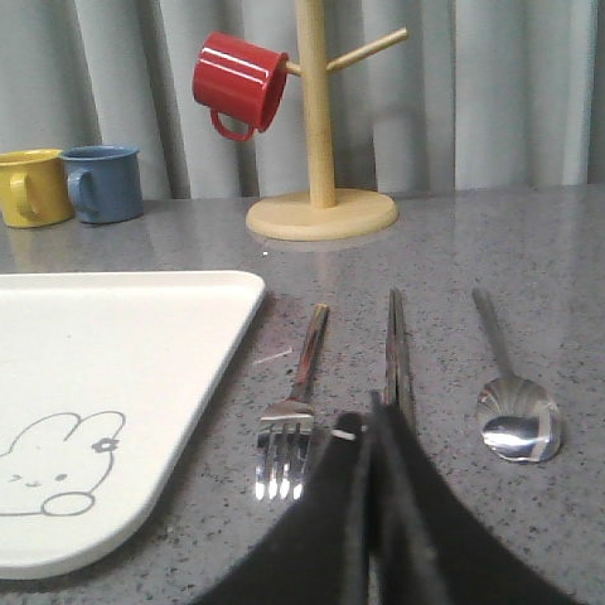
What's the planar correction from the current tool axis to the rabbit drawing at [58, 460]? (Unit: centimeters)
left by 13.7 cm and down by 9.6 cm
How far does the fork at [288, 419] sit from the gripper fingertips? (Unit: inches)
6.7 in
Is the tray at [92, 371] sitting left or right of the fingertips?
left
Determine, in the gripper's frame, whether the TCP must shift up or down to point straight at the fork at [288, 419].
down
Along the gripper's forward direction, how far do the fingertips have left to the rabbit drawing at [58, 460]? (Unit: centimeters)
13.2 cm
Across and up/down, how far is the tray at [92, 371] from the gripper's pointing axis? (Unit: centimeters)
left by 15.4 cm and down by 9.4 cm
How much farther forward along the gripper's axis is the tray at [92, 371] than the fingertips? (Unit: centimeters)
20.9 cm
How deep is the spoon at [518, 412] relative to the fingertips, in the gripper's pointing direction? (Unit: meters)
0.151 m
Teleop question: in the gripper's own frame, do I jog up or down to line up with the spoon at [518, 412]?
down
